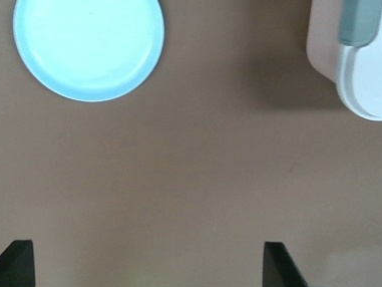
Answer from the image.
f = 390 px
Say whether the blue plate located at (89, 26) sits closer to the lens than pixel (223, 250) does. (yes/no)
Yes
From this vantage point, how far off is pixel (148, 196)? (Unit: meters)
0.612 m
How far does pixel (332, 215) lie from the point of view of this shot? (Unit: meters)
0.691 m
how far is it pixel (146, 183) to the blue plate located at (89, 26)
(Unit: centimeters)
24.8 cm
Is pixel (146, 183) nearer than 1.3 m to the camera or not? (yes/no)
Yes
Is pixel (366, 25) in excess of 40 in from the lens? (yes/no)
No
